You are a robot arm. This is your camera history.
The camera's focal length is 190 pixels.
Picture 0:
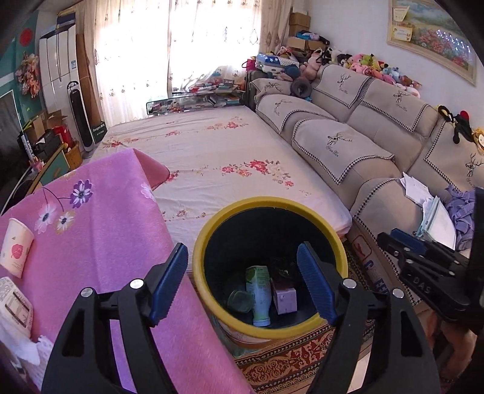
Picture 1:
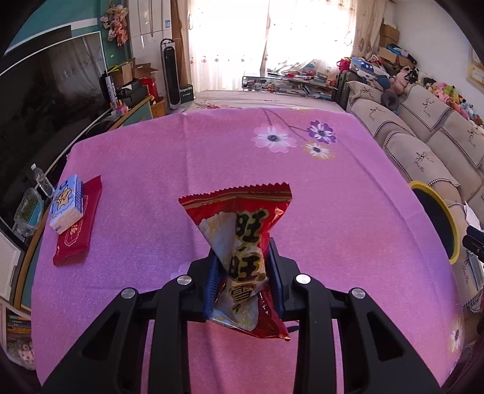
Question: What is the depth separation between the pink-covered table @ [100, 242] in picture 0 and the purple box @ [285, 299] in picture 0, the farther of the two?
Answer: approximately 129 mm

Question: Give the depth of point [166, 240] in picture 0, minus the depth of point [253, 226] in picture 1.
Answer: 137 mm

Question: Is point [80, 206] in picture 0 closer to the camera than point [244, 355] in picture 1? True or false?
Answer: false

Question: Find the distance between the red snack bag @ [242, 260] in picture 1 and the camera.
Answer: approximately 77 mm

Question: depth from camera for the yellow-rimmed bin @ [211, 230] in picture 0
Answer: approximately 280 mm

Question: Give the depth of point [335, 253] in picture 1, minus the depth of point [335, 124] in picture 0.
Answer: -997 mm

